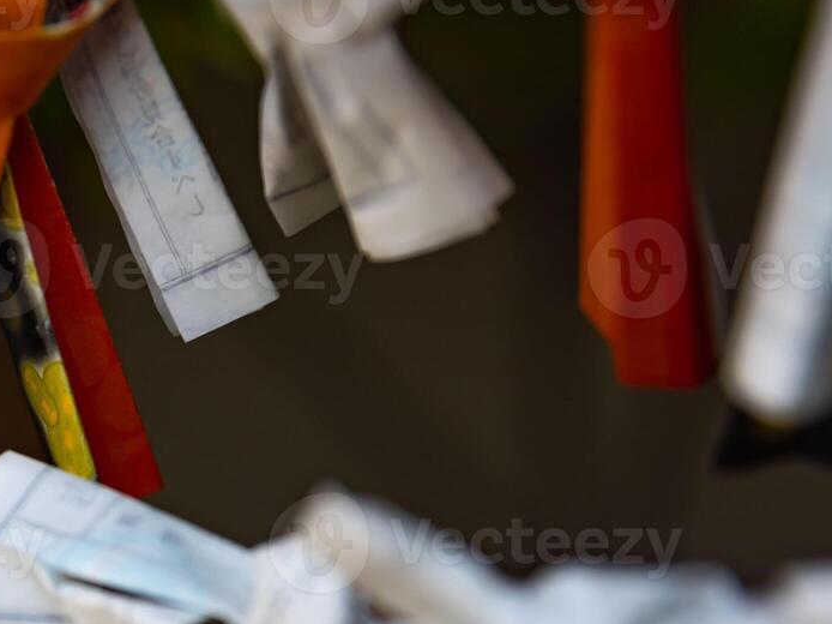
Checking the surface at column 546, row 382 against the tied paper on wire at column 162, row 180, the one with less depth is the tied paper on wire at column 162, row 180.
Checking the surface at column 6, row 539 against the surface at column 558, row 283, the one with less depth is the surface at column 6, row 539.
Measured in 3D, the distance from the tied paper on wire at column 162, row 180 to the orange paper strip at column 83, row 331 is 2 cm.
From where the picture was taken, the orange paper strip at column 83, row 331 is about 30 cm away.
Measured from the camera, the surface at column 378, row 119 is 28 cm away.
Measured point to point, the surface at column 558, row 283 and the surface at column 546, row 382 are 2 cm apart.
